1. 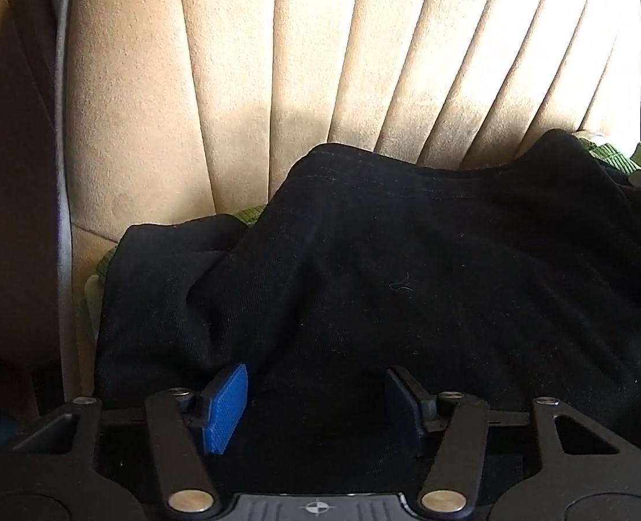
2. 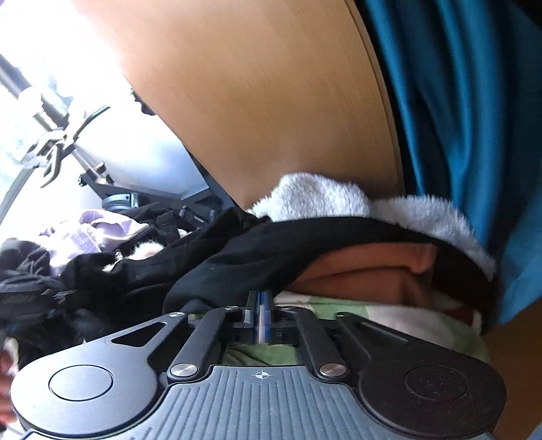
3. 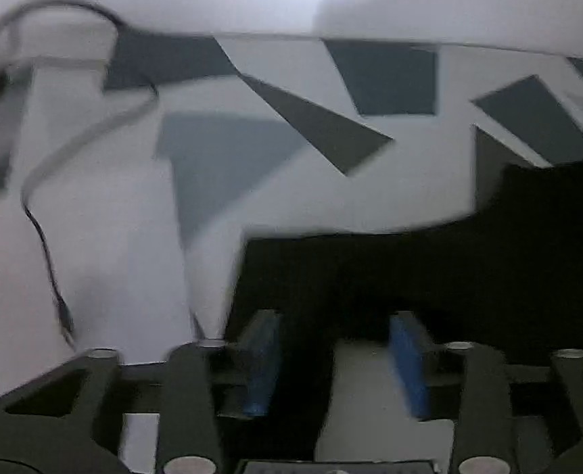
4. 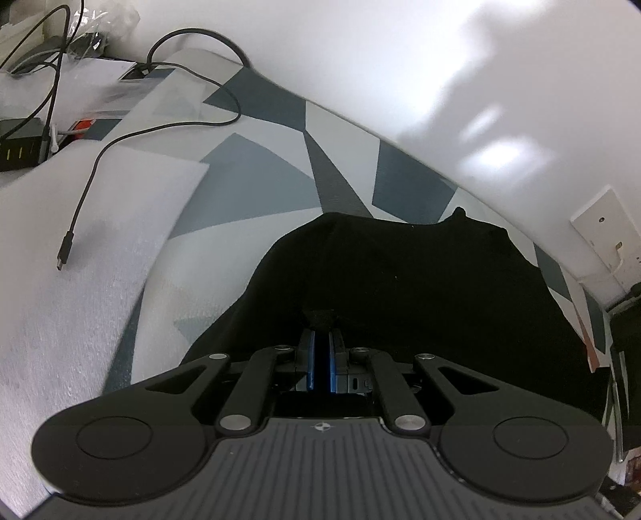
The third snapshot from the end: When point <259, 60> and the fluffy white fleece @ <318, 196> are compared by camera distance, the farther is the fluffy white fleece @ <318, 196>.
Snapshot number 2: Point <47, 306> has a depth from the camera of 26.3 cm.
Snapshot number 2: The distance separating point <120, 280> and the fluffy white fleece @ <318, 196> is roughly 29.5 cm.
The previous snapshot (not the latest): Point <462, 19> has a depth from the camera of 43.4 cm.
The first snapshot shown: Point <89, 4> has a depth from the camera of 14.9 cm.
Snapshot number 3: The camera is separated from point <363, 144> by 33.5 cm.
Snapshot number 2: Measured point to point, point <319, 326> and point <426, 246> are 16.9 cm apart.
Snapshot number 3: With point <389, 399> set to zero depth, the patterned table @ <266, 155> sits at 10.2 cm.
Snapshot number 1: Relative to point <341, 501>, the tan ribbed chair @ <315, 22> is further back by 14.5 cm.
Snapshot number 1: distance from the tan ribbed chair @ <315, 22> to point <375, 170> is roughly 8.7 cm
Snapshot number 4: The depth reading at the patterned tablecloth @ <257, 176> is 22.3 cm.
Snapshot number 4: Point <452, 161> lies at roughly 32.2 cm from the camera.
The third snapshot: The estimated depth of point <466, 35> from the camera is 44.7 cm.
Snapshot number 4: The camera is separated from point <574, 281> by 37.2 cm.
